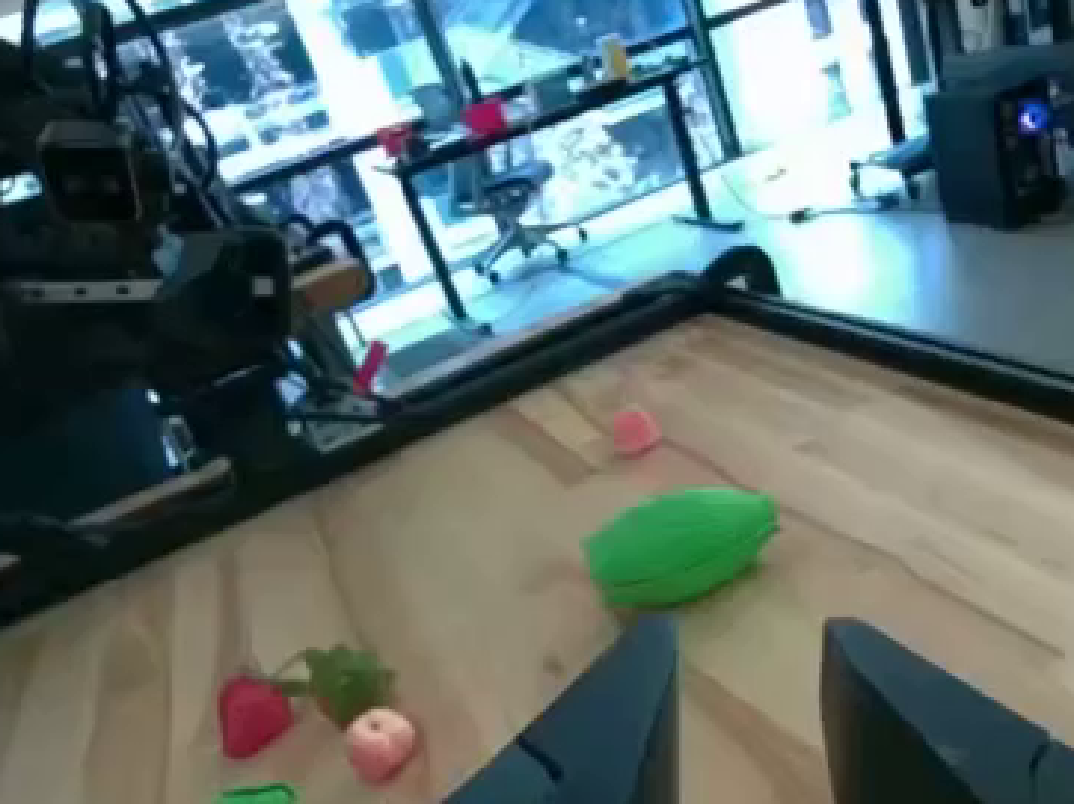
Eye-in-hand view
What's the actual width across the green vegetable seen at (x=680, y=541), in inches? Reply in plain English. 1.9 inches or so.
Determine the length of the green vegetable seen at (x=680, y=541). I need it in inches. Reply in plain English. About 3.4 inches.
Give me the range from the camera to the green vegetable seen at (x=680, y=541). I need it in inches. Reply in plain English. About 16.9 inches from the camera.
